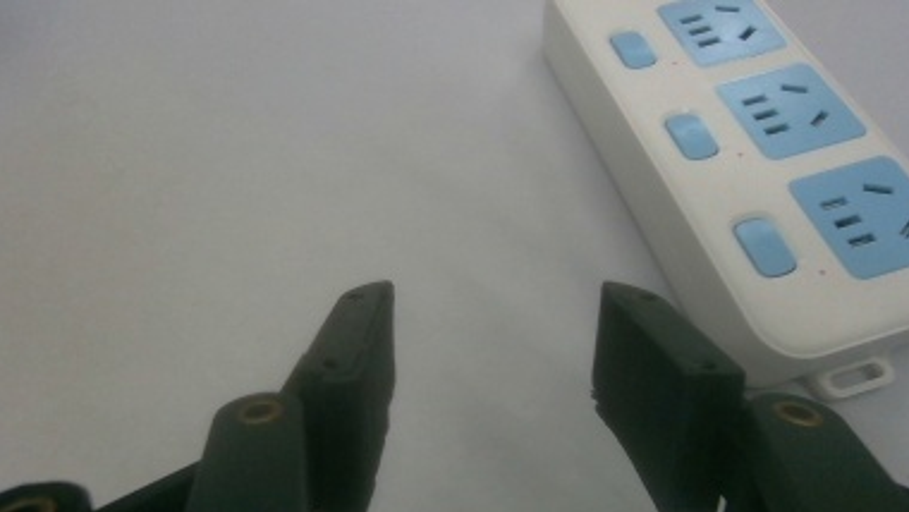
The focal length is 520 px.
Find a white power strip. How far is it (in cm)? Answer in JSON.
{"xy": [797, 221], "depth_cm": 14.3}
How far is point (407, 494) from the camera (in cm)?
14.6
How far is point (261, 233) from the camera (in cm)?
18.7
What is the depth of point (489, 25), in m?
0.23
